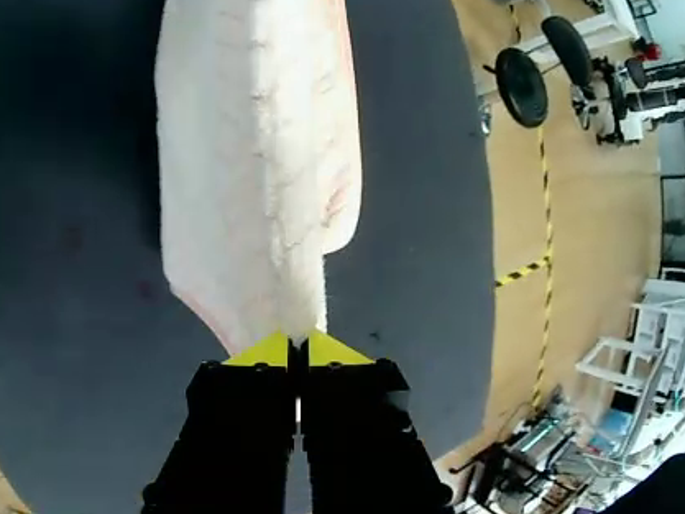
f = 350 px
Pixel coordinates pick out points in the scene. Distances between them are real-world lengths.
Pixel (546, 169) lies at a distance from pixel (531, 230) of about 350 mm.
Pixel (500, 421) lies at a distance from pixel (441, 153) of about 1839 mm.
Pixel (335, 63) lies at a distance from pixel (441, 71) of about 148 mm.
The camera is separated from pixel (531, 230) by 1546 mm.
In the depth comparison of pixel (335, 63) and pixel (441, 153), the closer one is pixel (335, 63).
